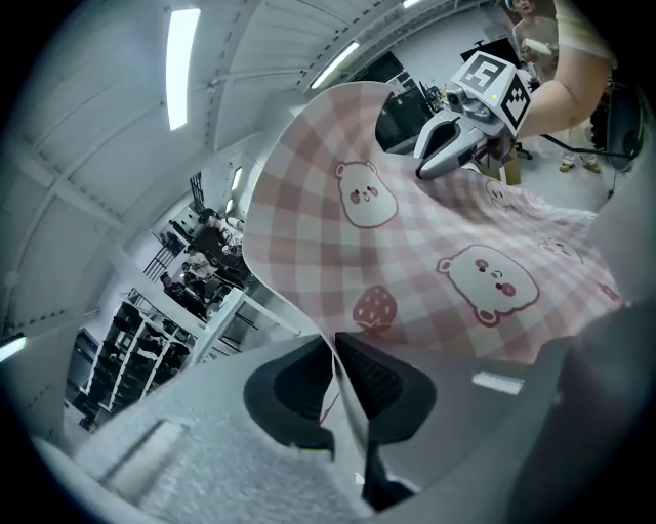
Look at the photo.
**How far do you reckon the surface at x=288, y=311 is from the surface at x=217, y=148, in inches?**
128 in.

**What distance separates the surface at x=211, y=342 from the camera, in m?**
0.96 m.

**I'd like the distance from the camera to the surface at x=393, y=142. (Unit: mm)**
4055 mm.

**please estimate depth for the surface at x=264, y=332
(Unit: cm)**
201 cm.

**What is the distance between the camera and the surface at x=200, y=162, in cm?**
206 cm.

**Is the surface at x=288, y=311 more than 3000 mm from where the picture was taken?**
No.

